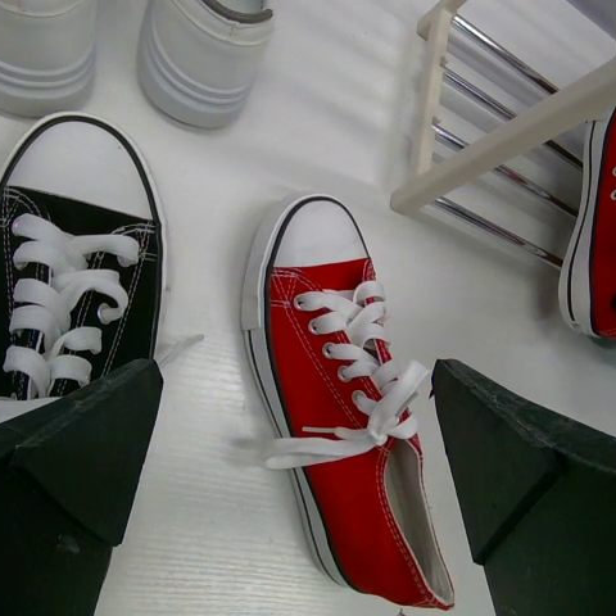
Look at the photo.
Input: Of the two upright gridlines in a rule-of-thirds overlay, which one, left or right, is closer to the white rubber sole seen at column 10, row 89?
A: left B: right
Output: A
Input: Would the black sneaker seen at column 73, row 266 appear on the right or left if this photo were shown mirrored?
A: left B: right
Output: B
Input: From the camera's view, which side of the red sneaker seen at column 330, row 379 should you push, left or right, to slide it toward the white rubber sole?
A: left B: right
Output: B
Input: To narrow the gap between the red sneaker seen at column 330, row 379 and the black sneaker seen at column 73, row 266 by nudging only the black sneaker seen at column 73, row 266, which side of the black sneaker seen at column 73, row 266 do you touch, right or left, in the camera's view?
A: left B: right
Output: A
